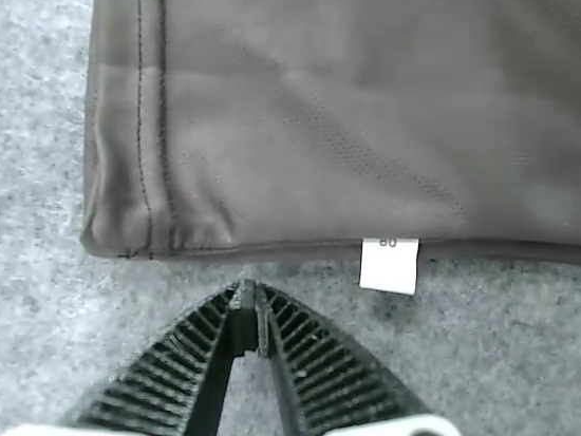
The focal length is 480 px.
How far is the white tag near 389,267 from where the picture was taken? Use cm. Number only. 12.5
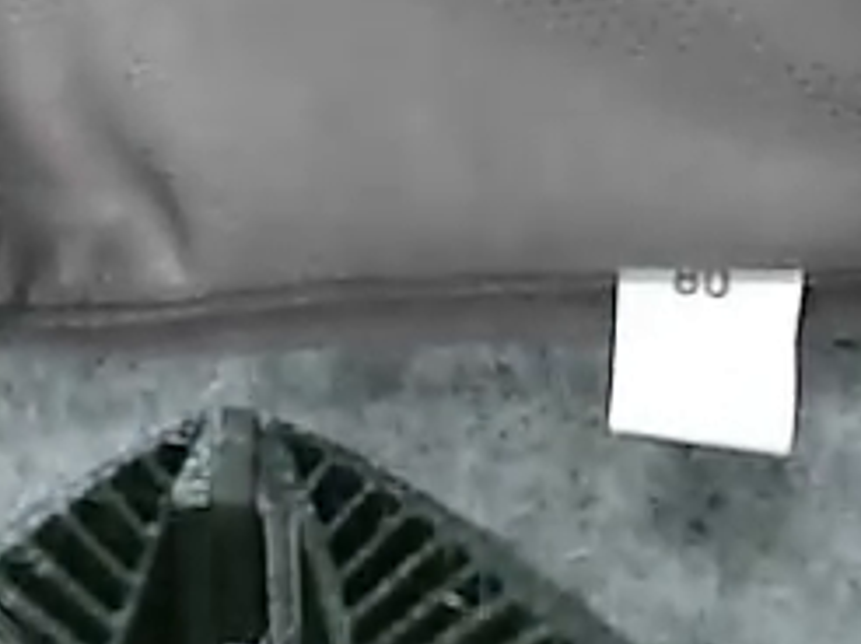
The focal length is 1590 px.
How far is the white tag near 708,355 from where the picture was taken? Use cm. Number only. 12.6
